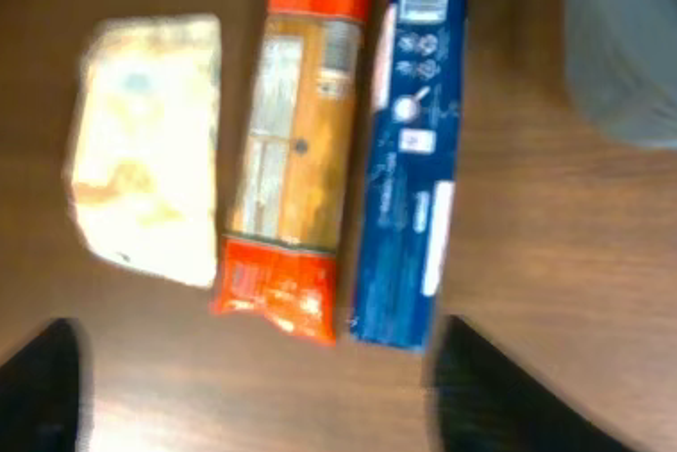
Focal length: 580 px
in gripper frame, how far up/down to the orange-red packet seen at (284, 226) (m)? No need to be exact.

down 0.18

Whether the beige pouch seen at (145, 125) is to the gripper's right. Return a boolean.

false

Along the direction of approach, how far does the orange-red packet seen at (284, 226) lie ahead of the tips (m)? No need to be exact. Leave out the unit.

0.30

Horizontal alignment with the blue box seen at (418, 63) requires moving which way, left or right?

right

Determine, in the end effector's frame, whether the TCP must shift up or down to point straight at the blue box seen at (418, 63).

down

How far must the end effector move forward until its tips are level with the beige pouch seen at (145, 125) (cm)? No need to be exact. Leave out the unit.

40

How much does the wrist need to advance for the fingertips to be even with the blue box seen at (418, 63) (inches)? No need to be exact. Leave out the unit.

12

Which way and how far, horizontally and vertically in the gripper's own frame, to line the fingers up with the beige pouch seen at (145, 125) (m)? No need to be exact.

left 0.12 and down 0.14

